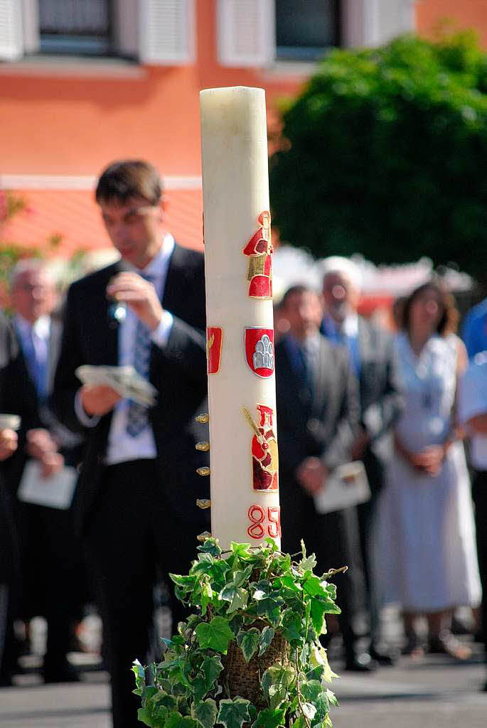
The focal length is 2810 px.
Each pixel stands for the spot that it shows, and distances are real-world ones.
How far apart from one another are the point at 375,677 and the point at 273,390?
8659mm

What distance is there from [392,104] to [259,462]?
22.5 metres

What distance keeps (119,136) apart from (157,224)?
81.6 ft

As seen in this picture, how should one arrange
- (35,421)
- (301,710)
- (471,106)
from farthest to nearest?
1. (471,106)
2. (35,421)
3. (301,710)

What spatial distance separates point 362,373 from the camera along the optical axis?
14.4 meters

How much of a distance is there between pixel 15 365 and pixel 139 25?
19.4 metres

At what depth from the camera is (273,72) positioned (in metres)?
33.4

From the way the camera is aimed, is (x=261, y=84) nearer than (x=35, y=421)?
No

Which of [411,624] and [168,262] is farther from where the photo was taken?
[411,624]

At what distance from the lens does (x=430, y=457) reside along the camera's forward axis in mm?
15263

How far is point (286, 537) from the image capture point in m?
13.6

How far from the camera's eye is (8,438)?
9.07 m

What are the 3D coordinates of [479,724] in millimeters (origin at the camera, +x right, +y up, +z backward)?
(842, -1287, -10028)

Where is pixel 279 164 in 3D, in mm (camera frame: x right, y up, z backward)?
(346, 1903, -26832)

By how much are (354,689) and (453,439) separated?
3.57 metres

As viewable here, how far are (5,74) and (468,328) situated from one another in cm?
2004

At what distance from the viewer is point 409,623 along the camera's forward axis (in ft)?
49.3

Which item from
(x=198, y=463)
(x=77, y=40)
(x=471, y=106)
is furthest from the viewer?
(x=77, y=40)

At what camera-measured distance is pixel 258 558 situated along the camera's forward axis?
4260mm

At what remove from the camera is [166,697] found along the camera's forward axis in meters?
4.37

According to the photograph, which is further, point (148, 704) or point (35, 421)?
point (35, 421)

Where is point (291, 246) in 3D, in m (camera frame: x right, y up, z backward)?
(0.46, 1.14, -27.27)

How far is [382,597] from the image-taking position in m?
14.4
